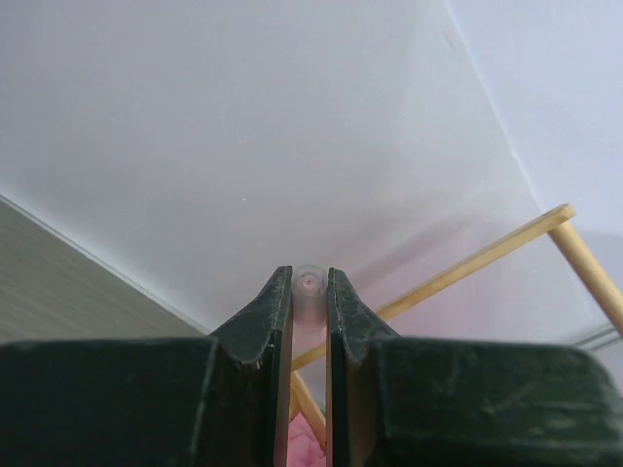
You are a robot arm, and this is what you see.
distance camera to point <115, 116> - 18.7 in.
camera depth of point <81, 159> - 19.8 in.
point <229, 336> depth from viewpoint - 3.3 in.
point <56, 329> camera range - 18.3 in.
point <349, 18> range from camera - 17.2 in.
